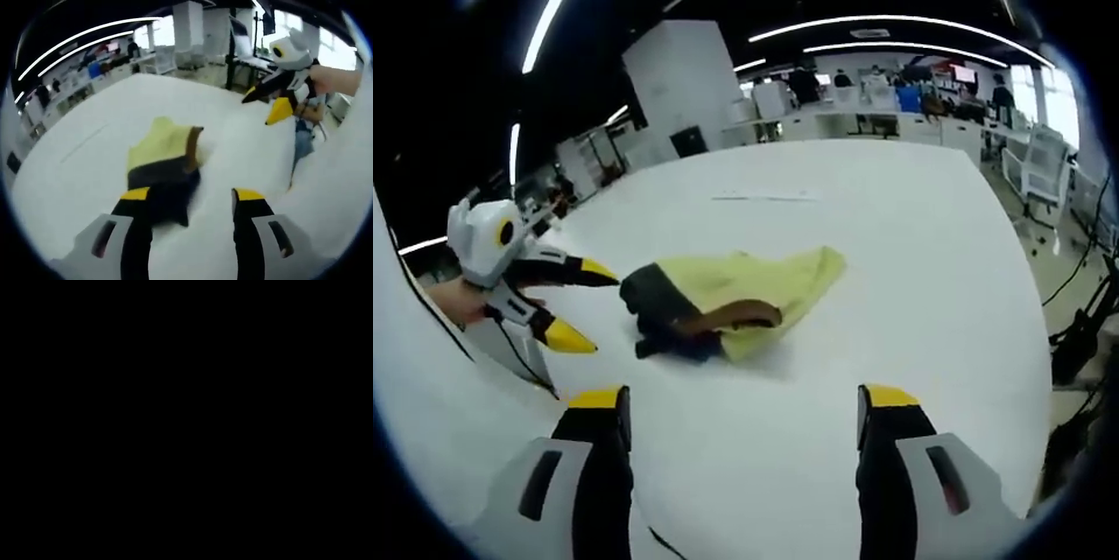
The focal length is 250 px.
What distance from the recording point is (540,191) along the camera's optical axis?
3916 mm

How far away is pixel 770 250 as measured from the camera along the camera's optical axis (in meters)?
0.39

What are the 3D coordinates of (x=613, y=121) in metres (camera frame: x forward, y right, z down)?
(4.077, -2.872, -3.537)

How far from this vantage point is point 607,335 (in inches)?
13.76

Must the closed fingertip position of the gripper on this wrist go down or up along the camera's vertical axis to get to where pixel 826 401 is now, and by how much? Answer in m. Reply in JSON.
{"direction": "down", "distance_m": 0.054}

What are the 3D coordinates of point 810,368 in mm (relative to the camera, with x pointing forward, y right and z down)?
(226, 67, 86)

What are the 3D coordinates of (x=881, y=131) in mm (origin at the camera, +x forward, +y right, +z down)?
(3228, 2432, -2603)

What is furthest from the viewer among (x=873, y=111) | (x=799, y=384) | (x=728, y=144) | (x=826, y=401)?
(x=728, y=144)

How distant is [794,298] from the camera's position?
11.43 inches

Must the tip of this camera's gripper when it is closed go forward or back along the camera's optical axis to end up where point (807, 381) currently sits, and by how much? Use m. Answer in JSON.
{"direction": "forward", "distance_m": 0.088}

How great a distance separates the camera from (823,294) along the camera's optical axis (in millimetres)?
291

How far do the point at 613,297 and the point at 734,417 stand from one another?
34.3cm

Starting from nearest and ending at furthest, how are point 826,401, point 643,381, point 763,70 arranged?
point 826,401, point 643,381, point 763,70

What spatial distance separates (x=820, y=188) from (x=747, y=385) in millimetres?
462

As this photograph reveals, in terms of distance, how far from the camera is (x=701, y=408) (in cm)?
22.3

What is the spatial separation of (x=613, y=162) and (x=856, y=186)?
20.007 feet

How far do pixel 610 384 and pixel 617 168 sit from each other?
20.264ft

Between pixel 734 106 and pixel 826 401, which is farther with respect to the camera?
pixel 734 106

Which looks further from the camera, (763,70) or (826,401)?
(763,70)

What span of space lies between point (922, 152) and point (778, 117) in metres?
1.95

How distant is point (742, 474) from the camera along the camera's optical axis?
0.16 m

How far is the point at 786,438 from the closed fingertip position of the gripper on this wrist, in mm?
99

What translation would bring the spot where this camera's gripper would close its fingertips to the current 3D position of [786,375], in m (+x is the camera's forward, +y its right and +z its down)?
(0.101, 0.032, 0.038)

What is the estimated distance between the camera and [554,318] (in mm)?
180

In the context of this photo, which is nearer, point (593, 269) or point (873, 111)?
point (593, 269)

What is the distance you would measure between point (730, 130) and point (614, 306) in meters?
3.17

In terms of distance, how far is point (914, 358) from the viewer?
190 mm
